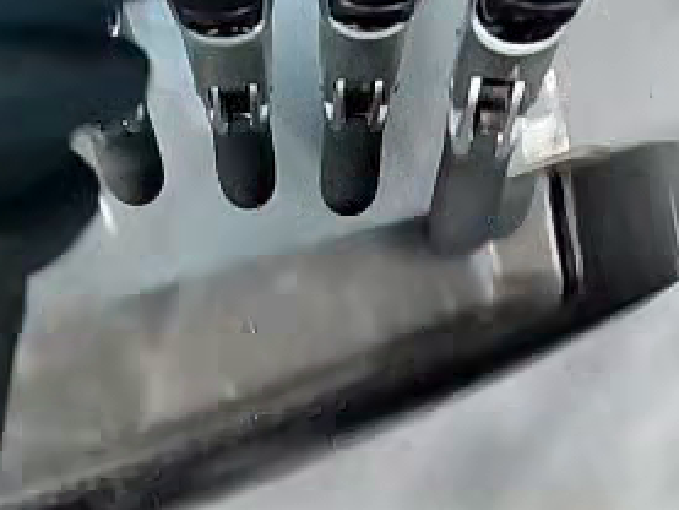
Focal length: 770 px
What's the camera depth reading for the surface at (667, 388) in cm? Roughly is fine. 55
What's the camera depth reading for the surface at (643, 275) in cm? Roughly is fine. 20
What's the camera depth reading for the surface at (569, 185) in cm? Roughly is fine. 19
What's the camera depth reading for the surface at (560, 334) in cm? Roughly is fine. 19
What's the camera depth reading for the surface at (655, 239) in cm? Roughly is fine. 19
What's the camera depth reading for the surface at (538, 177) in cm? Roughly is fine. 18
